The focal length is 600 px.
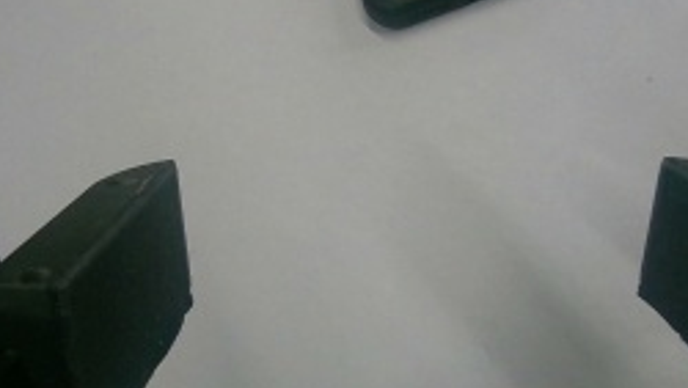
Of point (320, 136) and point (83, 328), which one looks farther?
point (320, 136)

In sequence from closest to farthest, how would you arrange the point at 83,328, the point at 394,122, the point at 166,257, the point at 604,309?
the point at 83,328
the point at 166,257
the point at 604,309
the point at 394,122

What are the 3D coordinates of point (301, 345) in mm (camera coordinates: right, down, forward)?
(-11, 41, 161)

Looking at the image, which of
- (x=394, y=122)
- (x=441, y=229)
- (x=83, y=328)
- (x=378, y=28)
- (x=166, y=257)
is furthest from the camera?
(x=378, y=28)

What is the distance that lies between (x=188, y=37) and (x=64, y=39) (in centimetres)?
6.7

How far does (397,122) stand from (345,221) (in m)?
0.035

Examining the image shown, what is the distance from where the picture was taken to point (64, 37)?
26.8 cm

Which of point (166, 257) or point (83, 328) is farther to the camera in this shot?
point (166, 257)

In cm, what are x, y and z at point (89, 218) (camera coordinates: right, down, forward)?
(-3.4, 0.3, 8.3)

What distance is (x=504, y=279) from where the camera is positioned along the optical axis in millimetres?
150

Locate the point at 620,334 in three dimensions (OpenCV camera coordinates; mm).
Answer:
(64, 32, 134)

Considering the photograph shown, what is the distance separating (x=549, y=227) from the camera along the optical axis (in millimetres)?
152

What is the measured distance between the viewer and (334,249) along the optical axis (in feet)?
0.562

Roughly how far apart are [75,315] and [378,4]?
156 millimetres

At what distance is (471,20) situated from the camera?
0.633 feet

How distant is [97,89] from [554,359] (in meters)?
0.198

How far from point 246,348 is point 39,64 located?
0.173 m

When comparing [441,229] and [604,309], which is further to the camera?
[441,229]

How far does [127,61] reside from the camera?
0.244 metres

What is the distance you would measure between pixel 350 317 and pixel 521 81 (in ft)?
0.280

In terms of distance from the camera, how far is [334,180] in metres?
0.183

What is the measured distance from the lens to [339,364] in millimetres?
155

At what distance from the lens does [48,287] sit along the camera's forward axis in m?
0.066
